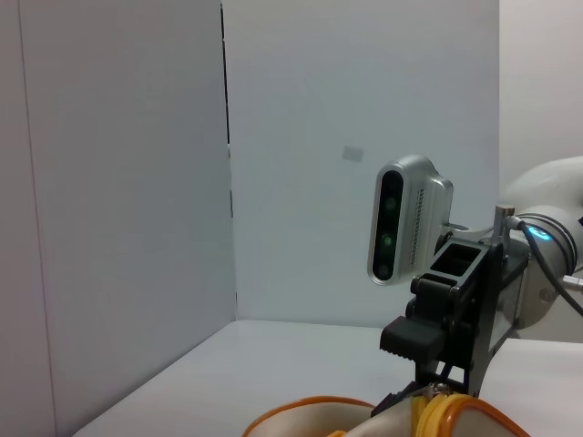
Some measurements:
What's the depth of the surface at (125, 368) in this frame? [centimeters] 66 cm
